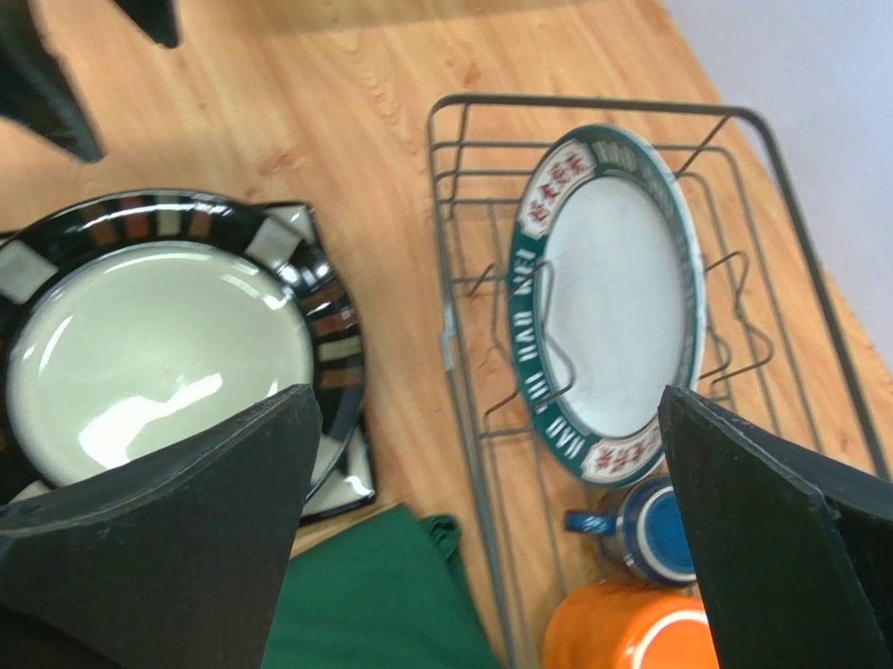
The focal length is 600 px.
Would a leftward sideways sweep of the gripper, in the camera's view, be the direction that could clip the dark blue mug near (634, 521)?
No.
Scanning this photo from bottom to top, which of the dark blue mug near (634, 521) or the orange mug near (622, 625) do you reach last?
The dark blue mug.
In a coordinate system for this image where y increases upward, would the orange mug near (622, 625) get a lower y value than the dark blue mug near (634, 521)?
Yes.
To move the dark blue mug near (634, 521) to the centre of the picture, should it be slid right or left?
Left.
